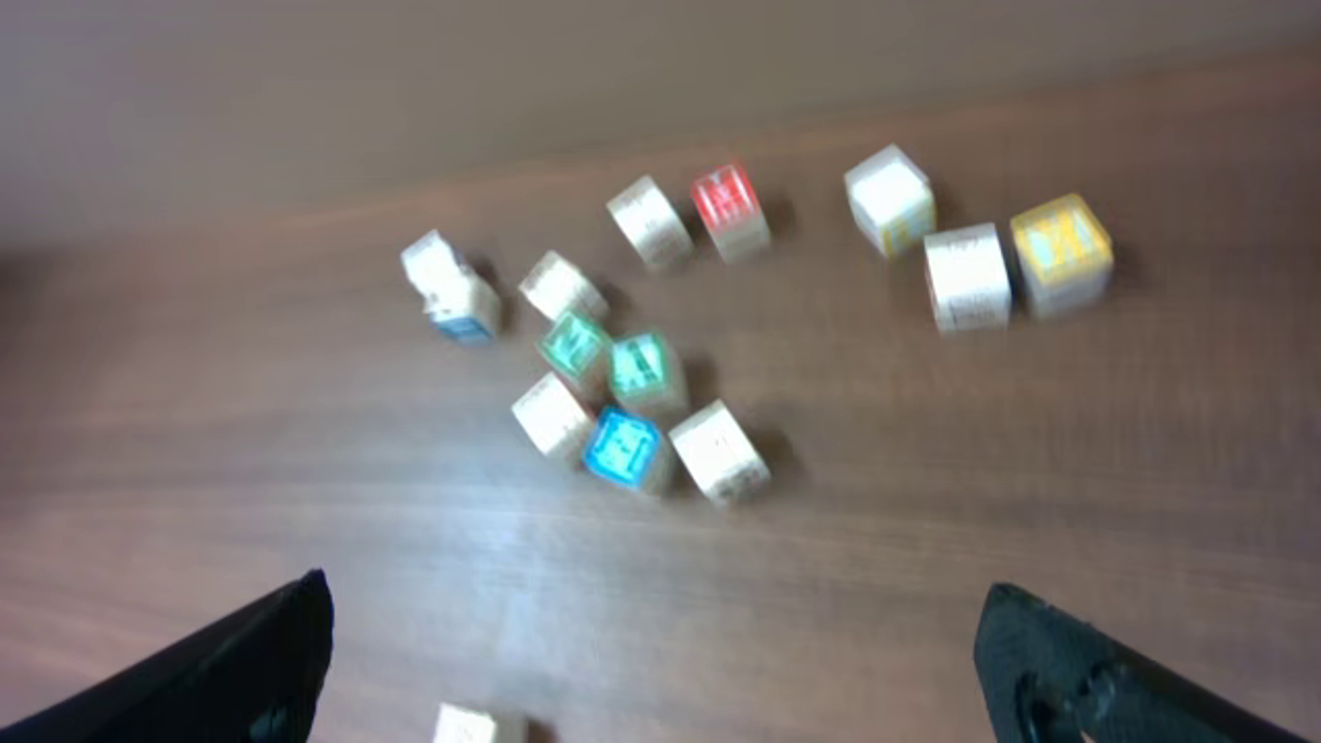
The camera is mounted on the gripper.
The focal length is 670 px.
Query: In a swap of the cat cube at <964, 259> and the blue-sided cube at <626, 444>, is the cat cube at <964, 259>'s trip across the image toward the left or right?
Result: Left.
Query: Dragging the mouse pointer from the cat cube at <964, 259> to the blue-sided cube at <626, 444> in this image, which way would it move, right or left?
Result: Left.
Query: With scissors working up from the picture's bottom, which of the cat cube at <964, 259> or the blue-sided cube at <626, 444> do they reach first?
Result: The blue-sided cube.
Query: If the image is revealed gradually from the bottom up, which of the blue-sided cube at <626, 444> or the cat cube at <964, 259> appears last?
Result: The cat cube.
